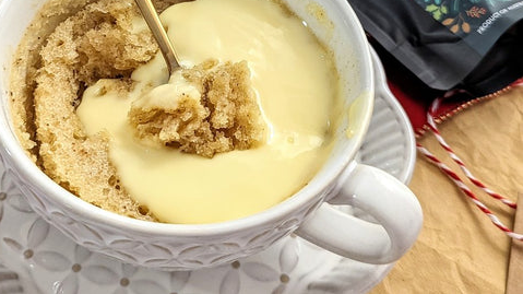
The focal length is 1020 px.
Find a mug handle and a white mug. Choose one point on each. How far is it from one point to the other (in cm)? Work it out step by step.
Mug handle: at (361, 231), depth ~ 30.4 cm
White mug: at (251, 227), depth ~ 28.3 cm
Gap across the image ~ 3.4 cm
Depth gap = 30.4 - 28.3 = 2.1 cm
Distance = sqrt(gap across the image**2 + depth gap**2) = sqrt(3.4**2 + 2.1**2) = 4.0 cm
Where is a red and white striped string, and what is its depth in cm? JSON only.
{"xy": [466, 174], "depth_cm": 38.1}
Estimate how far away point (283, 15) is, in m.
0.351
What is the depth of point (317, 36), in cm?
34.2
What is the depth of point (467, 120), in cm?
40.0
